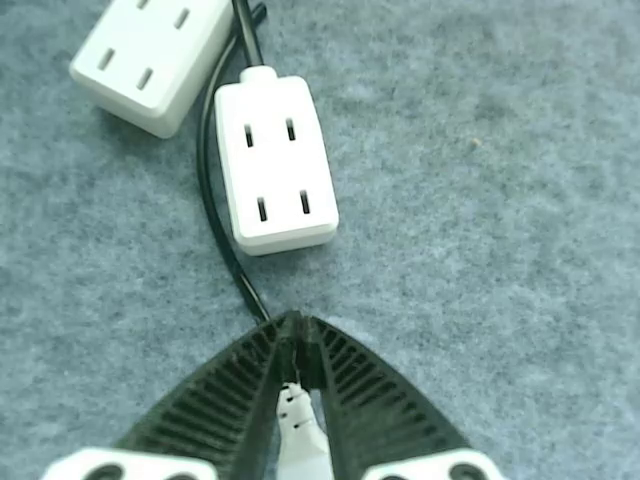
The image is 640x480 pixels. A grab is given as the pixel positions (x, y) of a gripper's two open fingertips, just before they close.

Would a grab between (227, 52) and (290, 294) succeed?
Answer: No

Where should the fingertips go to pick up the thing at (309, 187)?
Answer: [[190, 178], [355, 150]]

